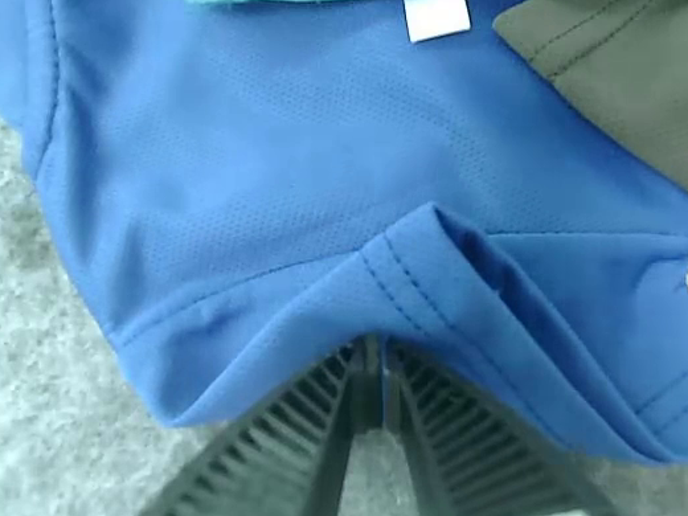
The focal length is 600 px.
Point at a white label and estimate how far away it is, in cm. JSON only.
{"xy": [435, 11], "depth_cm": 13.8}
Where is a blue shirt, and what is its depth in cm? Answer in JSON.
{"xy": [258, 159], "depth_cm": 13.2}
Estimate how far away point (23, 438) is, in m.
0.144
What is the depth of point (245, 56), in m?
0.136
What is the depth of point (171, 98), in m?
0.134
